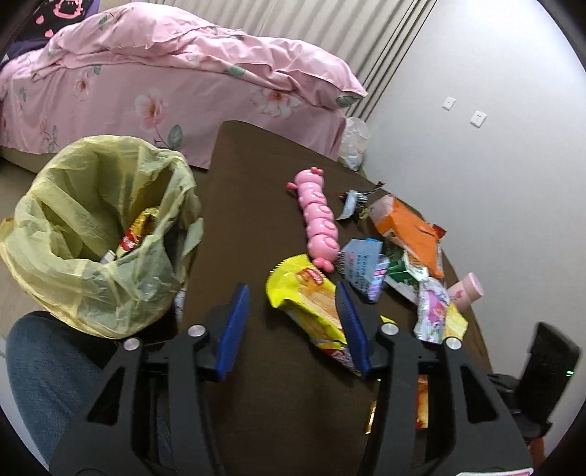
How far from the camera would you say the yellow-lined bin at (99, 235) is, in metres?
0.236
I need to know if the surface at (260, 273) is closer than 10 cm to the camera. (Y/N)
N
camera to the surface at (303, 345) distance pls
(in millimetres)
154
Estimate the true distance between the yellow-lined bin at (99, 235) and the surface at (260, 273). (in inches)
10.1
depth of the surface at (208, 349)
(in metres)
0.068
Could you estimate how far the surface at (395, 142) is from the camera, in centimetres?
150.8
